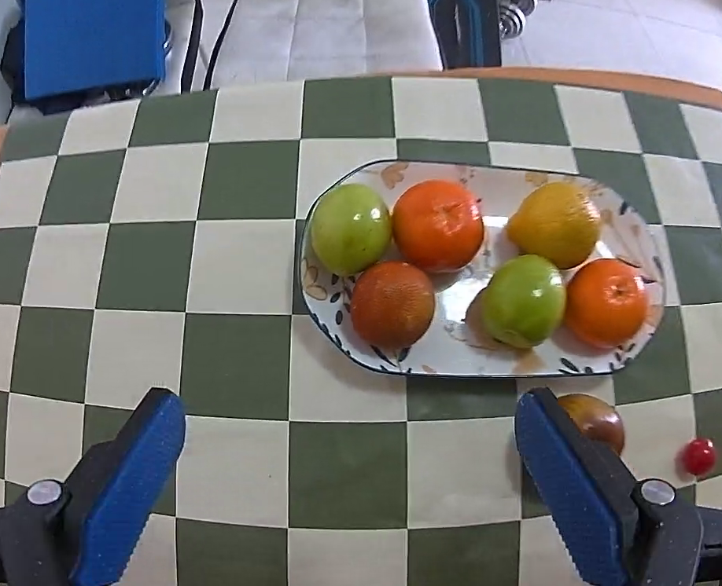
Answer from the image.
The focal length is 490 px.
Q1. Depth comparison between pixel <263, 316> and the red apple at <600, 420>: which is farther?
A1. pixel <263, 316>

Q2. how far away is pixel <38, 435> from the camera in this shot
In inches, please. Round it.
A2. 12

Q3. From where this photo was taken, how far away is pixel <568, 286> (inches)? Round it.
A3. 12

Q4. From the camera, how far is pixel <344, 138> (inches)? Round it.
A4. 15

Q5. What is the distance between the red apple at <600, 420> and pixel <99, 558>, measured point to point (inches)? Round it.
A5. 11

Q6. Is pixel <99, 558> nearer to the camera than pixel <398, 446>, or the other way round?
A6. pixel <99, 558>

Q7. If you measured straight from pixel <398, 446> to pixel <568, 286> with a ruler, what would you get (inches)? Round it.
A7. 6

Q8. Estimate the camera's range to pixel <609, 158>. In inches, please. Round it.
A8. 15

